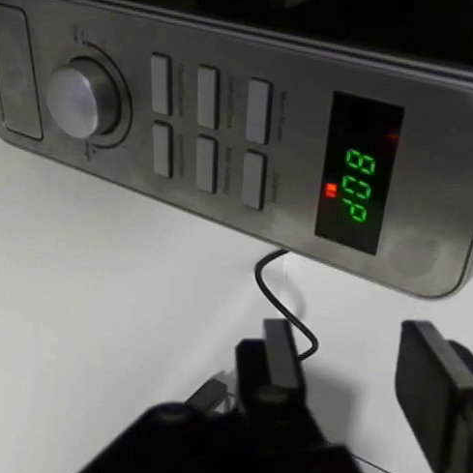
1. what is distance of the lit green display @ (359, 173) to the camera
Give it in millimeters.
231 millimeters
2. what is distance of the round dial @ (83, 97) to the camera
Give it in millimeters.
275 millimeters
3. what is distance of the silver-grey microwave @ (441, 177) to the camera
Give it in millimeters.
213 millimeters
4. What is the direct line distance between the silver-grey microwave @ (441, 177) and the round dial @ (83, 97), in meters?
0.141 meters
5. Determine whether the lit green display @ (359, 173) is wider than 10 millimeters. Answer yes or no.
yes
